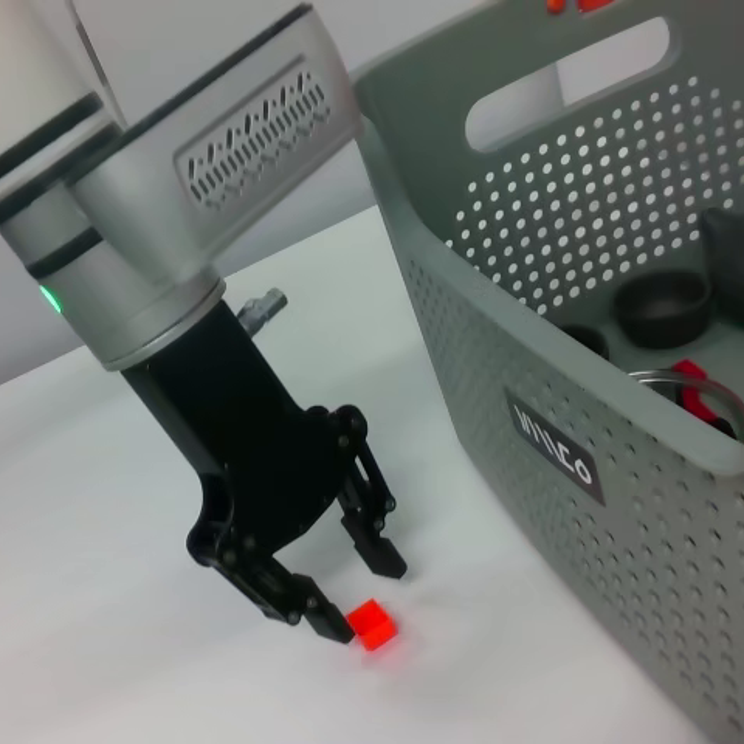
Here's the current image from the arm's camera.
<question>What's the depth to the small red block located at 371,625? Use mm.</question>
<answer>400 millimetres.</answer>
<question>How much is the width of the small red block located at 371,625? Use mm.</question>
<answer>18 millimetres.</answer>
